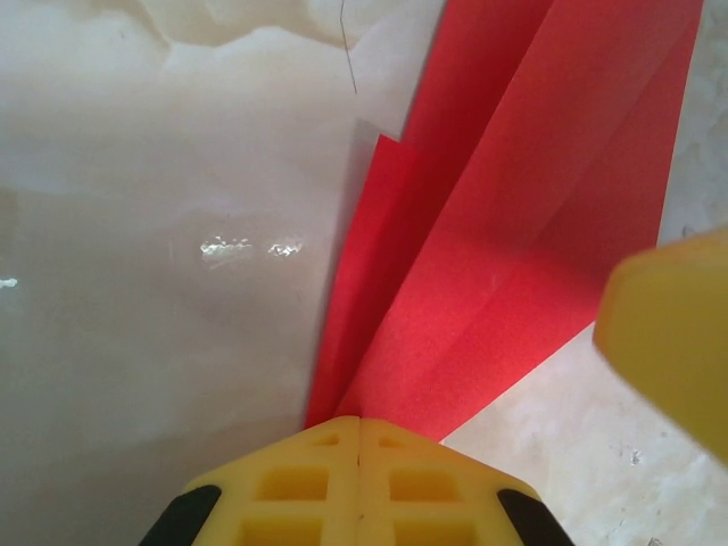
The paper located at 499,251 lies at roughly 4.3 in from the camera.
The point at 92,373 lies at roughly 2.9 in from the camera.
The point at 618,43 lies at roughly 4.9 in from the camera.
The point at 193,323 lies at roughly 3.1 in from the camera.
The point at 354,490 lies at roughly 2.5 in from the camera.
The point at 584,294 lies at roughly 5.0 in from the camera.
